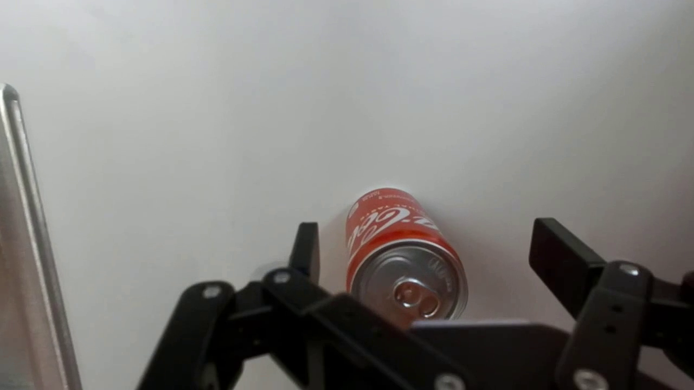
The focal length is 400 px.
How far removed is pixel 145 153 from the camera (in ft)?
0.868

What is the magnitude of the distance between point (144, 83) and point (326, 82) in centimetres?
11.7

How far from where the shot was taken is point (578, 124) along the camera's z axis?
272mm

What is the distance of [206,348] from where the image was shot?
86 mm

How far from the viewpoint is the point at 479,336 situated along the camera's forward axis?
0.296 feet

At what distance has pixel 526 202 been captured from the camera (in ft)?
0.930

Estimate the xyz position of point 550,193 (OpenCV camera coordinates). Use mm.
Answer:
(143, 2, 283)

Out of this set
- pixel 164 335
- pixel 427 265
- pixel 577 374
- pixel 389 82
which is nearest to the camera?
pixel 577 374

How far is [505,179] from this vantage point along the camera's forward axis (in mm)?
279

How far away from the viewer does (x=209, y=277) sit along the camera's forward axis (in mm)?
287

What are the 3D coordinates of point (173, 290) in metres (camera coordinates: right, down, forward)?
(-0.129, 0.072, 0.288)

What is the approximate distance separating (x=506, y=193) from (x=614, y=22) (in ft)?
0.424

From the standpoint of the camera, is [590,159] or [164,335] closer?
[164,335]

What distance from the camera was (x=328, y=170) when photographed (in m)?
0.272

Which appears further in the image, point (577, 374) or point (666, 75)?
point (666, 75)

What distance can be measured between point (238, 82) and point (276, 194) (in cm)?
7.8

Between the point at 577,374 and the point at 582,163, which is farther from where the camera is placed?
the point at 582,163

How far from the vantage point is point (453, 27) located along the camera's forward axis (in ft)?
0.834

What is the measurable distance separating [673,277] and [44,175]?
460 mm

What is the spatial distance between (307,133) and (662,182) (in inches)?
10.07

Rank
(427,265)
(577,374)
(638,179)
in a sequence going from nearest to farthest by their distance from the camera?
(577,374), (427,265), (638,179)

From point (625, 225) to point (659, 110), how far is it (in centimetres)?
8.3

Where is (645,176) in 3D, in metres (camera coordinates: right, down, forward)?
(0.210, -0.010, 0.283)
